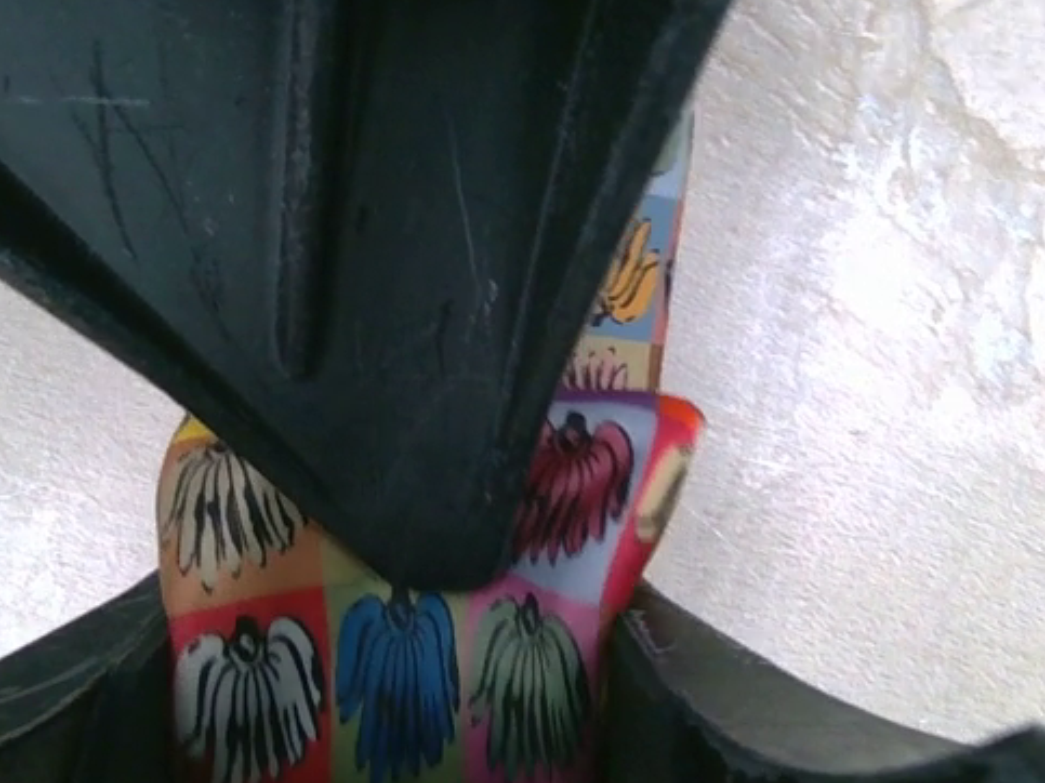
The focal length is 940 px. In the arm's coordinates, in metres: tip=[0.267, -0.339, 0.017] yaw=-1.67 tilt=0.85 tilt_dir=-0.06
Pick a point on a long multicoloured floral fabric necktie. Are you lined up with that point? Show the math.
Long multicoloured floral fabric necktie: pixel (388, 708)
Where the gripper would land if lowered vertically: (408, 536)
Offset right in the image ~ 0.002 m
Offset up in the image ~ -0.011 m
Image right, in the arm's axes = (cos(yaw), sin(yaw)) = (cos(-1.67), sin(-1.67)) = (-0.099, -0.995)
Image up, in the arm's axes = (-sin(yaw), cos(yaw)) = (0.995, -0.099)
Move = offset right * image right + offset up * image up = 0.002 * (-0.099, -0.995) + (-0.011) * (0.995, -0.099) = (-0.011, -0.001) m
New position = tip + move = (0.267, -0.339) + (-0.011, -0.001) = (0.256, -0.340) m
Distance to move = sqrt((-0.011)**2 + (-0.001)**2) = 0.011 m
Lined up (within 0.02 m)? 0.011 < 0.02, so yes
